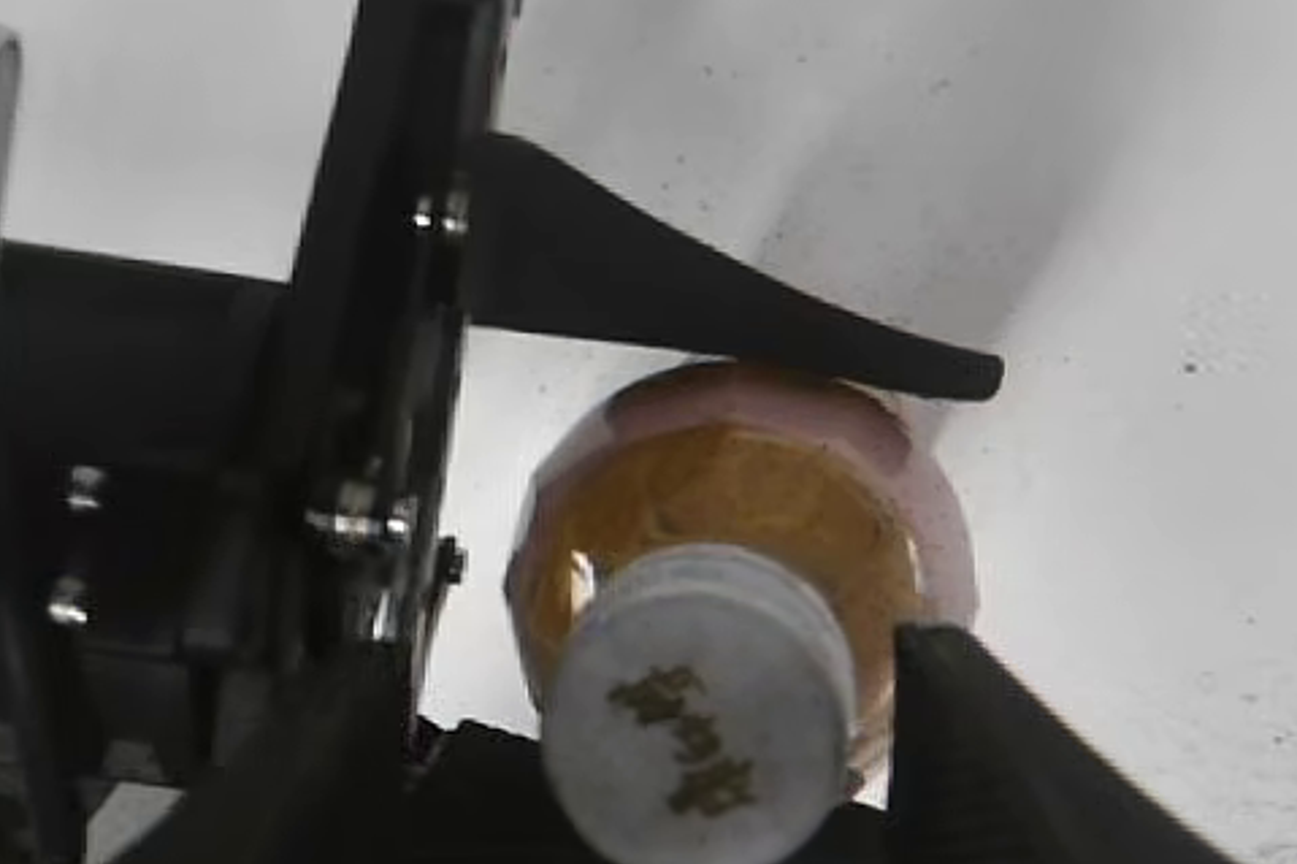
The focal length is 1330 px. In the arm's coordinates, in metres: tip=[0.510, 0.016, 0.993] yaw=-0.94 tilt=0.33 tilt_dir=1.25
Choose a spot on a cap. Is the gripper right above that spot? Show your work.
Cap: at (697, 710)
Spot straight below the gripper: (659, 724)
Offset right in the image ≈ 0.003 m
Offset up in the image ≈ 0.001 m
Image right, in the arm's axes = (cos(yaw), sin(yaw)) = (cos(-0.94), sin(-0.94)) = (0.590, -0.808)
Image up, in the arm's axes = (-sin(yaw), cos(yaw)) = (0.808, 0.590)
Move = offset right × image right + offset up × image up = 0.003 × (0.590, -0.808) + 0.001 × (0.808, 0.590) = (0.003, -0.002) m
Target = tip + move = (0.510, 0.016) + (0.003, -0.002) = (0.513, 0.014) m
Distance to move = √(0.003² + (-0.002)²) = 0.004 m
Lined up (within 0.02 m)? 0.004 < 0.02, so yes
